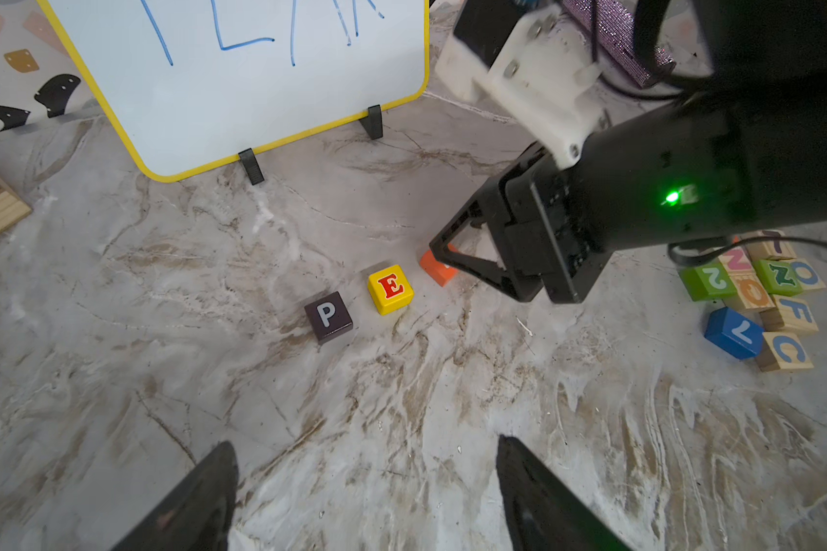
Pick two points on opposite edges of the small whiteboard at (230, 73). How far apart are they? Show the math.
Actual size ≈ 30.1 cm
Endpoints: (82, 73), (427, 73)
Size in the image = 427 − 82 = 345 px
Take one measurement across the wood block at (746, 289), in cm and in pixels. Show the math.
Actual size ≈ 3.5 cm
Endpoints: (745, 274), (749, 312)
Size in the image = √((749 − 745)² + (312 − 274)²) = 38 px
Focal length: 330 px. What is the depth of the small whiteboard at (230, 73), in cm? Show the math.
Distance from the camera = focal length × actual size / size in the image = 330 × 30.1 / 345 = 28.8 cm
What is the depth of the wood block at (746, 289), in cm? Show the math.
Distance from the camera = focal length × actual size / size in the image = 330 × 3.5 / 38 = 30.4 cm
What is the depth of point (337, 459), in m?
0.230
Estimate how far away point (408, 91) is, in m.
0.359
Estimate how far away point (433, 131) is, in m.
0.374
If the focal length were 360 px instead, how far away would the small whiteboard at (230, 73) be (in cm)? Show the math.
Distance from the camera = focal length × actual size / size in the image = 360 × 30.1 / 345 = 31.4 cm
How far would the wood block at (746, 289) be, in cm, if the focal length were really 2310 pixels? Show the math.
Distance from the camera = focal length × actual size / size in the image = 2310 × 3.5 / 38 = 212.8 cm
